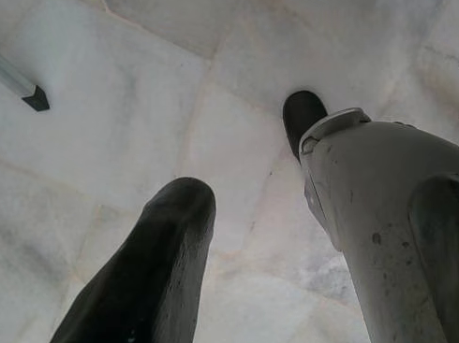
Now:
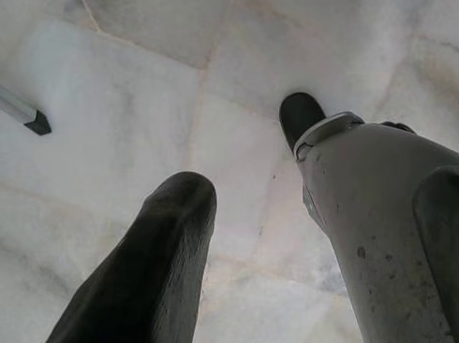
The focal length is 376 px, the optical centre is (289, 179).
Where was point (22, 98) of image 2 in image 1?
[21, 72]
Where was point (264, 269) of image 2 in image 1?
[252, 265]
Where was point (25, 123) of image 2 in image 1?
[23, 98]
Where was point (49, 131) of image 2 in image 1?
[47, 107]
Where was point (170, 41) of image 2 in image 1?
[179, 28]
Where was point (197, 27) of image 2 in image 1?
[207, 17]
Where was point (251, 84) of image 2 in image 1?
[256, 79]
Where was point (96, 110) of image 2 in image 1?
[96, 91]
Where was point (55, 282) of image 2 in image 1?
[38, 262]
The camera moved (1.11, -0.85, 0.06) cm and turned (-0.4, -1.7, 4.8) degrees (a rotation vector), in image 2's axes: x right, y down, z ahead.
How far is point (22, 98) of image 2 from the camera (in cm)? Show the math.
Same point in image 1: (21, 72)
Lens distortion: too large to triangulate
Estimated depth: about 54.9 cm
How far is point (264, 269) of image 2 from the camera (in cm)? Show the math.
Same point in image 1: (252, 265)
Lens distortion: small
Without the rotation = (252, 265) rotated by (0.4, 1.7, -4.8) degrees = (270, 264)
Shift in x = 270 - 264 = 6 px, too small to triangulate
Estimated depth: about 62.8 cm
